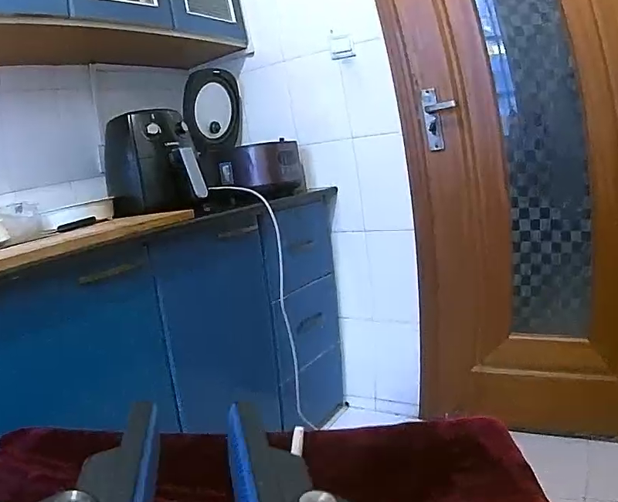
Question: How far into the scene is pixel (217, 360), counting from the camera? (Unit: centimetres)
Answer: 107.4 centimetres, roughly.

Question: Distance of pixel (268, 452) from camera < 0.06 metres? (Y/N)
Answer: N

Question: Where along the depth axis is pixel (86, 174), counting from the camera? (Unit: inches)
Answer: Somewhere near 51.3 inches.

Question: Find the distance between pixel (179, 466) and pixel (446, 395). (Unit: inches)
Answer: 47.8 inches

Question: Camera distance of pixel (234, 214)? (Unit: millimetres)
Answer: I'd estimate 1127 millimetres.

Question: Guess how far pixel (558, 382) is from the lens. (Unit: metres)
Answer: The depth is 1.255 metres.

